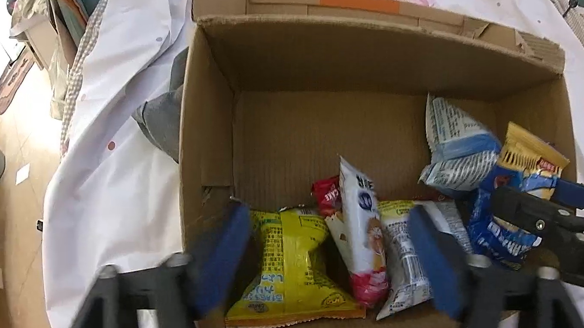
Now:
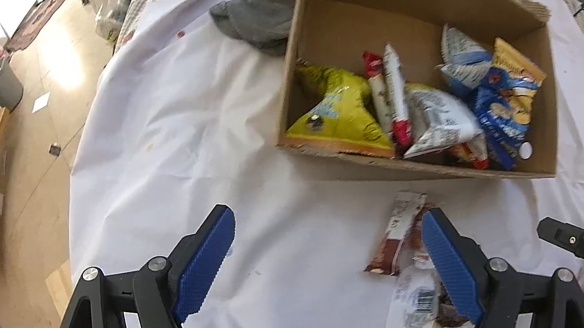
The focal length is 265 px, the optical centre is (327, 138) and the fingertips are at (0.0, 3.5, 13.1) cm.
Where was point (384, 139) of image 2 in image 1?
[350, 303]
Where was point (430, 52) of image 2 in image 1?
[411, 138]
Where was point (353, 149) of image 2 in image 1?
[312, 317]
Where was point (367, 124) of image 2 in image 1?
[323, 298]
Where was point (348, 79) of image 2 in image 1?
[292, 239]
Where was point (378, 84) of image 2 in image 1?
[338, 225]
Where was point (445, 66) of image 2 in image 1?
[432, 171]
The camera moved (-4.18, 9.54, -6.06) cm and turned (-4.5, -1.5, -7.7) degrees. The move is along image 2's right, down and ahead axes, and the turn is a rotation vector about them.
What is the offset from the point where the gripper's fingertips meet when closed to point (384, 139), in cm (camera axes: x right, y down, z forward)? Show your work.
In image 1: (350, 303)
Lens distortion: too large to triangulate
Depth ≈ 21.6 cm
Right of the camera ≈ 4.8 cm
Down from the camera ≈ 0.0 cm
Offset = (right, down, depth) - fingertips = (4.8, 0.0, 21.6) - (0.0, 3.5, 13.1) = (4.8, -3.5, 8.5) cm
If I closed now, would that point be between the fingertips? no
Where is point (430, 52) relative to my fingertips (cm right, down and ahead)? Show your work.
In image 1: (411, 138)
Lens distortion: too large to triangulate
Depth ≈ 28.7 cm
Right of the camera ≈ 12.3 cm
Down from the camera ≈ -10.3 cm
Offset = (right, down, depth) - fingertips = (12.3, -10.3, 28.7) - (0.0, 3.5, 13.1) = (12.3, -13.8, 15.6) cm
If I closed now, would that point be between the fingertips? no
